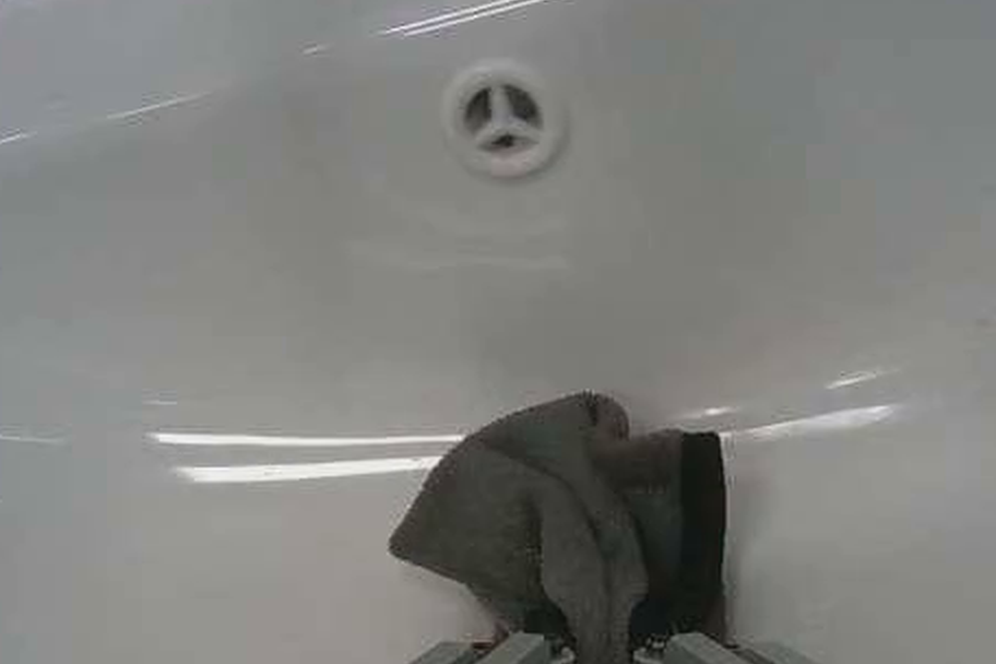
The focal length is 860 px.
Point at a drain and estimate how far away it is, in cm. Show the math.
Position in the image: (505, 127)
Opposite edges: (464, 72), (537, 170)
Span in the image = sqrt((537 - 464)^2 + (170 - 72)^2) = 122 px
Physical span: about 2.6 cm
Depth = focal length * physical span / span in the image = 860 * 2.6 / 122 = 18.3 cm
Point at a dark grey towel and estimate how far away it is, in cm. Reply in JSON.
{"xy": [584, 531], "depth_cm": 18.7}
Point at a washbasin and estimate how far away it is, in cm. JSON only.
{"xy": [258, 195], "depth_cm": 21.3}
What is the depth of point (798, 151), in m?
0.187
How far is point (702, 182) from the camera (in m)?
0.195
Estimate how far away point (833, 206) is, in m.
0.193
